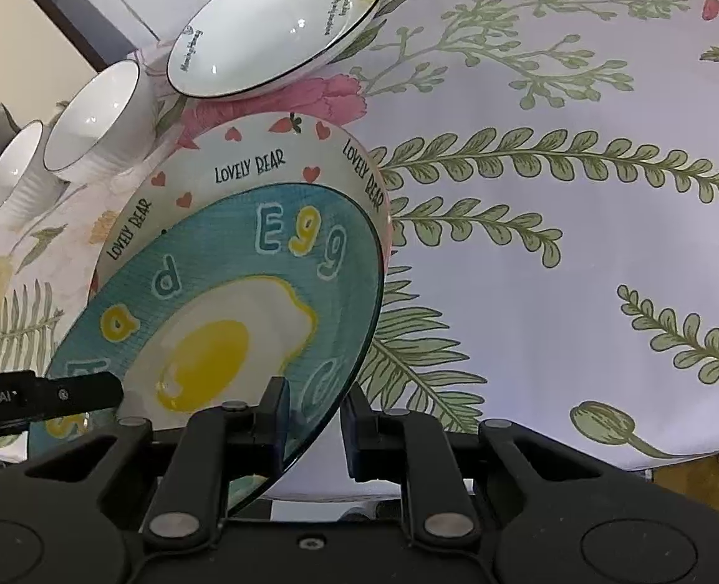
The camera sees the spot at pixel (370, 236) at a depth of 17.0 cm.
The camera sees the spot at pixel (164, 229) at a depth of 26.7 cm.
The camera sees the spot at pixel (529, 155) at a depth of 22.6 cm.
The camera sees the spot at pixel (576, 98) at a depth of 22.9 cm.
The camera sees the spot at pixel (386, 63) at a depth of 28.9 cm.
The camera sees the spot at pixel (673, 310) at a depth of 17.3 cm.
